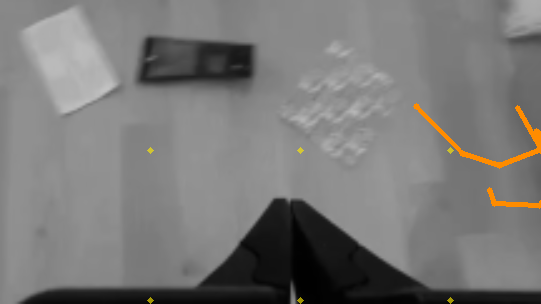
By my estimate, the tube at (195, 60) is 30.2 cm from the camera.
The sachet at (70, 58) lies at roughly 30.9 cm from the camera.
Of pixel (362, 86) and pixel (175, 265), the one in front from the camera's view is pixel (175, 265).
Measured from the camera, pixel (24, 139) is 29.1 cm away.
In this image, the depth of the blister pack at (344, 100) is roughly 32.7 cm.
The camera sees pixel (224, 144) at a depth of 30.8 cm.
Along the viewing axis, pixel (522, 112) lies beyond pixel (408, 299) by 30.2 cm.
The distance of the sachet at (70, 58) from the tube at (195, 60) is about 11.4 cm.
